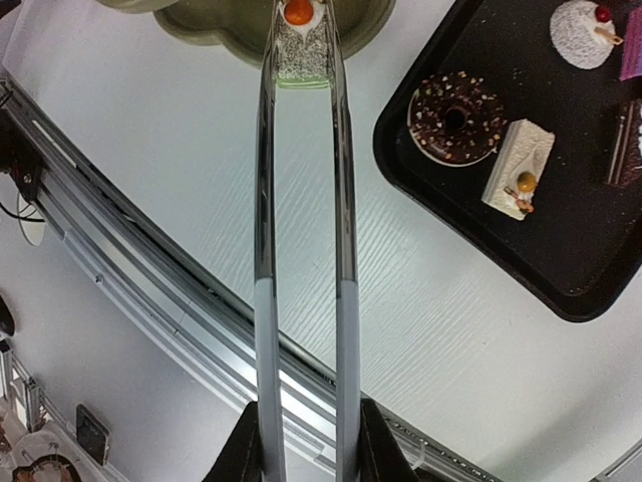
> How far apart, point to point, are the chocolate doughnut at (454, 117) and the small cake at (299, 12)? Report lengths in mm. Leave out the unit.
144
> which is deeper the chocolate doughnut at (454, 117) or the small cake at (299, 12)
chocolate doughnut
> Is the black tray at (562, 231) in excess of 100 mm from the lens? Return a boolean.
true
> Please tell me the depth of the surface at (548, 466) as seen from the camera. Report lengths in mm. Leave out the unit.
267
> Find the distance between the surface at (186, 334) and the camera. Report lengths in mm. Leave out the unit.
341
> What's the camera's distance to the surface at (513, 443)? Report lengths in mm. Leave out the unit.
275
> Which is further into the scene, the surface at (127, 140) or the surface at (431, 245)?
surface at (127, 140)
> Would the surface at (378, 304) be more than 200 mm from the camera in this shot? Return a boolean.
true
